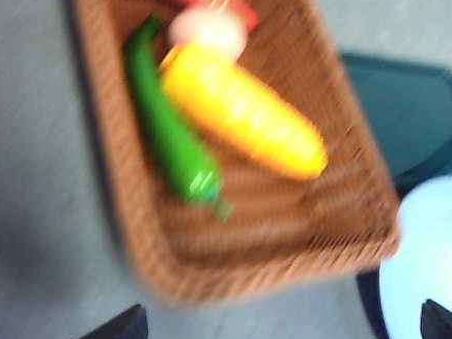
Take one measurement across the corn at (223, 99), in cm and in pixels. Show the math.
True size ≈ 13.9 cm
Opposite edges: (162, 61), (326, 164)
Size in the image = √((326 - 162)² + (164 - 61)²) = 194 px
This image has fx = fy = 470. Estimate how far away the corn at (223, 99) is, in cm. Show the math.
Distance from the camera = focal length × true size / size in the image = 470 × 13.9 / 194 = 33.7 cm
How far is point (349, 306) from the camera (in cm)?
36.7
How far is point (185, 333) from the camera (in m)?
0.295
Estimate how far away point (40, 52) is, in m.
0.331
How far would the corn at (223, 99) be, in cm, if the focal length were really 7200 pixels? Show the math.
Distance from the camera = focal length × true size / size in the image = 7200 × 13.9 / 194 = 515.9 cm
